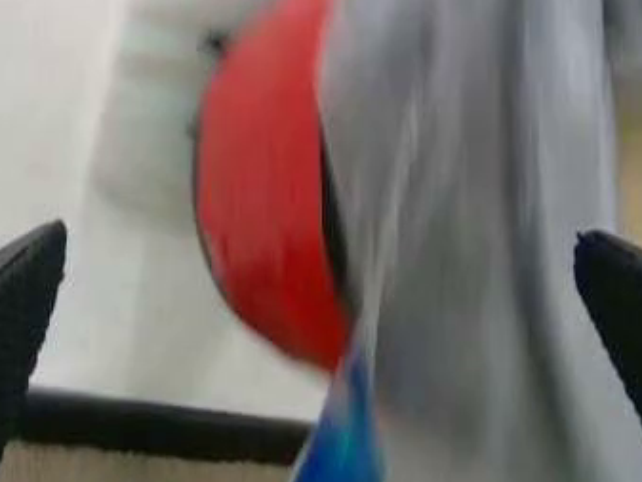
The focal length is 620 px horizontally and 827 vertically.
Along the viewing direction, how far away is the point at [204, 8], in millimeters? Maybe 415 millimeters.
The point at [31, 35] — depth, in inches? 16.2 inches or so.
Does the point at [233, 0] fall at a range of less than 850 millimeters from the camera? yes
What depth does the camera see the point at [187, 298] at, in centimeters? That's 55.1 centimeters.
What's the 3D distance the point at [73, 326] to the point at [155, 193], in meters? I'd say 0.131 meters.
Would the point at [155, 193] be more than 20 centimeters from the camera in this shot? yes
